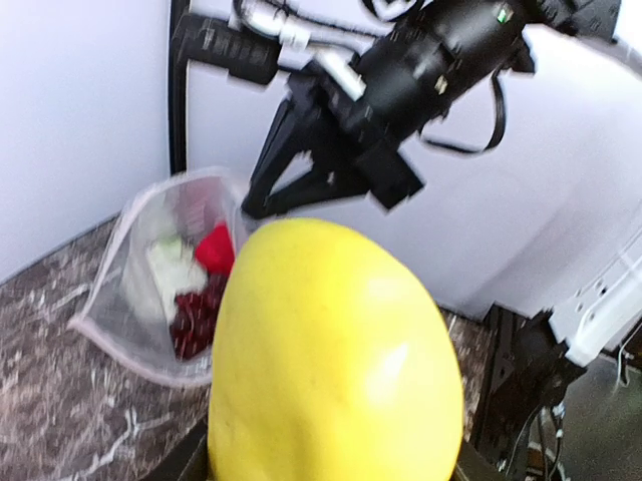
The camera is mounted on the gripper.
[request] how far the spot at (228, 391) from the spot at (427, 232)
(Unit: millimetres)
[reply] 537
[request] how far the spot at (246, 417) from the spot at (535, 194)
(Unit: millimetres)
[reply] 526
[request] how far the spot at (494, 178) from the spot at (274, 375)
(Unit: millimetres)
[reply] 508
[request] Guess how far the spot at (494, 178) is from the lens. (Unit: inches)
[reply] 18.3
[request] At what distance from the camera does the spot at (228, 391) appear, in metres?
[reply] 0.068
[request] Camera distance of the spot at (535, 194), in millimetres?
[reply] 442
